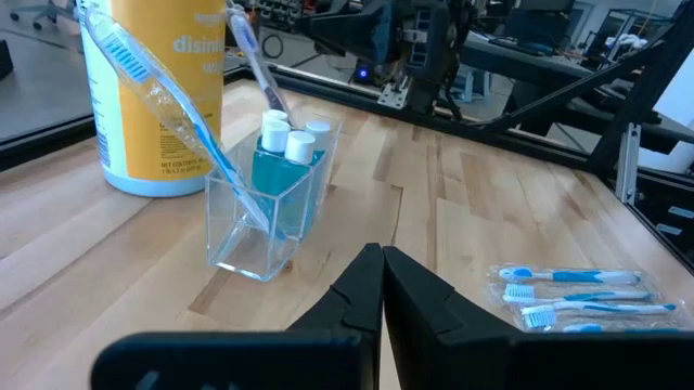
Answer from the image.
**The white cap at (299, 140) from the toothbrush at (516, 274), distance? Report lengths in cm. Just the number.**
24.3

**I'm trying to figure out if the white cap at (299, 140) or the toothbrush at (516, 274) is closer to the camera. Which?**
white cap

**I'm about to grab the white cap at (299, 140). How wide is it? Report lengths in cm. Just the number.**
2.3

